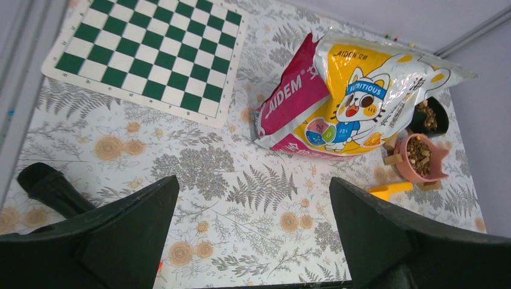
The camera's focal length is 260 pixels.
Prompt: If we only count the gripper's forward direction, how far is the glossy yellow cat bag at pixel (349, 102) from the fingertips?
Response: approx. 23.9 centimeters

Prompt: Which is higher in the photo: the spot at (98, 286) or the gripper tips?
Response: the gripper tips

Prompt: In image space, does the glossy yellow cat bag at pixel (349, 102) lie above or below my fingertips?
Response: above

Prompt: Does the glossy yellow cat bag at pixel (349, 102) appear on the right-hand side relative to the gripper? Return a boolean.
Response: true

